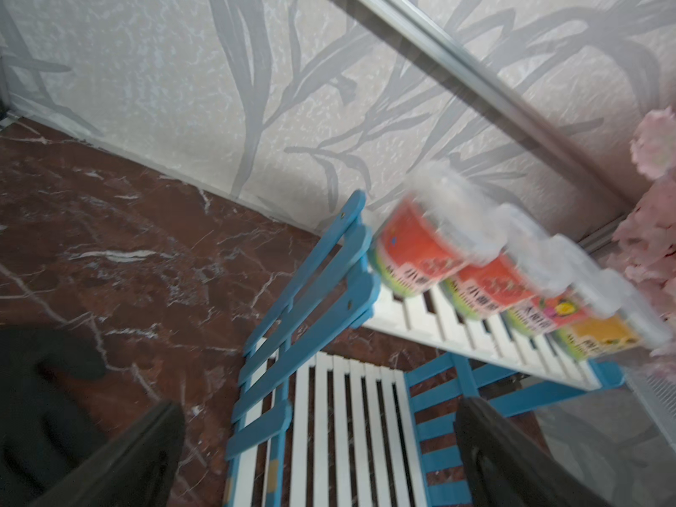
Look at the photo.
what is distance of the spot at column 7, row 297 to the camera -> Roughly 0.290 m.
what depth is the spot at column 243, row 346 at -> Roughly 0.402 m.
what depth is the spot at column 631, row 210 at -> Roughly 0.669 m.
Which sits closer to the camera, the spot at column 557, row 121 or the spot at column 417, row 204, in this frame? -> The spot at column 417, row 204.
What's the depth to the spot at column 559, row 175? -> Roughly 0.631 m.
